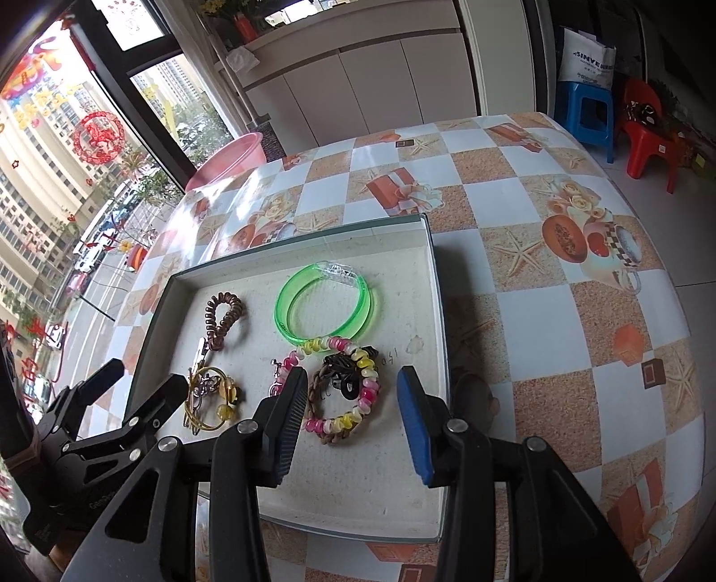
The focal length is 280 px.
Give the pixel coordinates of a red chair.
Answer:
[648,139]

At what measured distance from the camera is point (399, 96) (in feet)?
3.357

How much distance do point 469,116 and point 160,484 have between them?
61.28 inches

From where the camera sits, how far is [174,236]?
398 millimetres

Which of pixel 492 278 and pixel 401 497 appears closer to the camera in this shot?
pixel 401 497

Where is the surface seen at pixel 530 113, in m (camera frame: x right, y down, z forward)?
(0.292, -0.313, 0.290)

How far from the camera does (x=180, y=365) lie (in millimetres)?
245

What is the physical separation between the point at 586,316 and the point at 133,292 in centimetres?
57.5

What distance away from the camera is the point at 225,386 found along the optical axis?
0.196 meters

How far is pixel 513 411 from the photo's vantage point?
137mm

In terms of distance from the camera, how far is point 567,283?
0.158 m

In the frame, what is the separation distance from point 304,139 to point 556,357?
1.528m

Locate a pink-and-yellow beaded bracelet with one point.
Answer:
(362, 405)

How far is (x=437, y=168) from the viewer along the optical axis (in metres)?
0.272

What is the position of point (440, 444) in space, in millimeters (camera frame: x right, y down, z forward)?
(27, 42, 72)

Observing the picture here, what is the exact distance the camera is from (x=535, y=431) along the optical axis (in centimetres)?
12.5

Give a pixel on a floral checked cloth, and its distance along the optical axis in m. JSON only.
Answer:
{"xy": [559, 313], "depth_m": 0.152}

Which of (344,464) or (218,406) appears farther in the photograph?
(218,406)

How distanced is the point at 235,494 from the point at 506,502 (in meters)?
0.148

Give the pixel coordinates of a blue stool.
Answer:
(586, 112)

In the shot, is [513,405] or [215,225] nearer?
[513,405]
